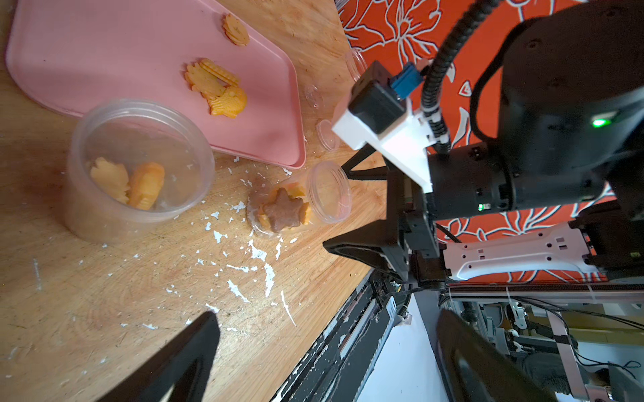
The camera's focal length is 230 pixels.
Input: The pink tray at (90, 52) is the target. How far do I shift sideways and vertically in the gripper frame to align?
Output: You'd move 22.1 centimeters to the left and 10.4 centimeters up.
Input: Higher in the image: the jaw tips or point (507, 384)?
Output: In the image, the jaw tips appear higher than point (507, 384).
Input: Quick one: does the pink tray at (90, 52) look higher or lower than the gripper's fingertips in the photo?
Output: The pink tray at (90, 52) is higher in the photo.
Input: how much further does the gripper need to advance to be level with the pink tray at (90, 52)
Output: About 18.2 centimeters.
